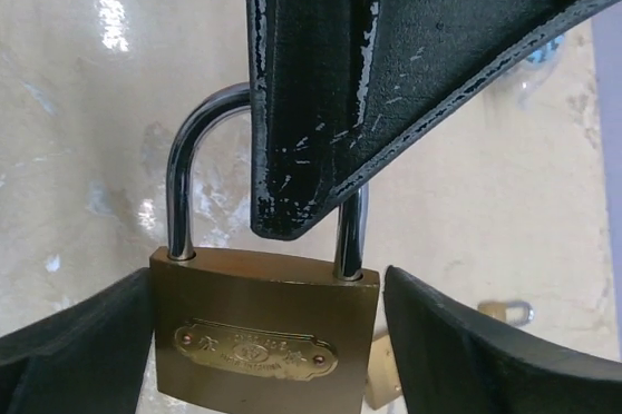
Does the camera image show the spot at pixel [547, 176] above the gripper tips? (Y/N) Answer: Y
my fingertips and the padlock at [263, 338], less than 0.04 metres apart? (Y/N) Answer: Y
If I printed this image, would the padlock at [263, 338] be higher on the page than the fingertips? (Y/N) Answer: N
